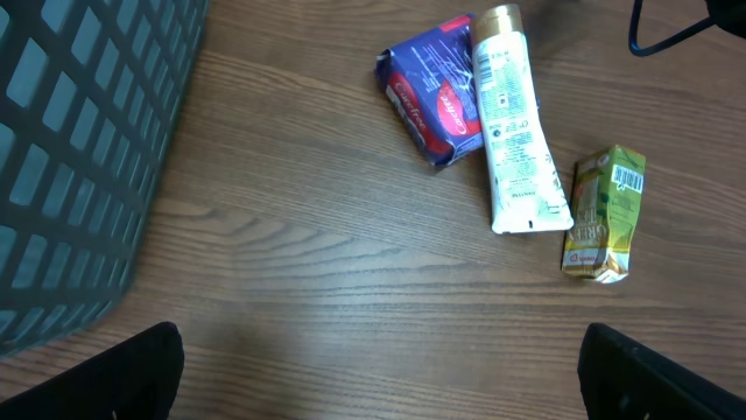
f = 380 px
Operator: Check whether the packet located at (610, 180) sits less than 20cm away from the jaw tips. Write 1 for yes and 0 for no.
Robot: 0
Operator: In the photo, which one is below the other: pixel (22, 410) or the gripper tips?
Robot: pixel (22, 410)
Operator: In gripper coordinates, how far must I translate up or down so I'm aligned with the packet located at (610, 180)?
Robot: down by 6.5cm
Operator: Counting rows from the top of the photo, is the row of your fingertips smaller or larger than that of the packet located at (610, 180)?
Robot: larger
